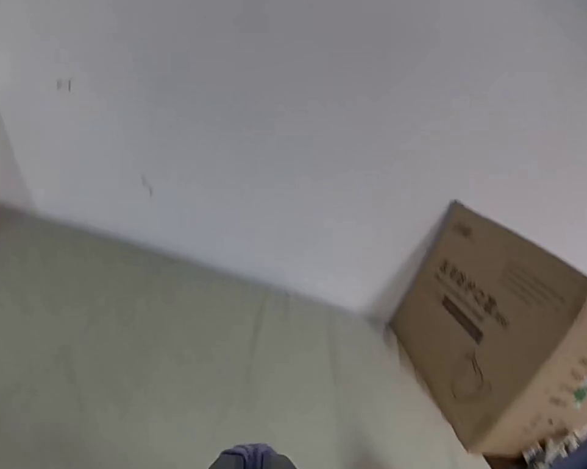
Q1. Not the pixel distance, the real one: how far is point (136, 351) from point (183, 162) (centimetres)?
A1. They're about 58.0 cm apart.

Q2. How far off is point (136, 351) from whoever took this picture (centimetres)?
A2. 54.0 cm, roughly.

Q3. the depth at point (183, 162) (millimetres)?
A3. 946 mm from the camera.

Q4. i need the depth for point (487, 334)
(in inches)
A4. 31.0 in, roughly.

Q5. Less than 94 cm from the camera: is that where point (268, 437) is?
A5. Yes

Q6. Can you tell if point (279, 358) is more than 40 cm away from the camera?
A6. Yes

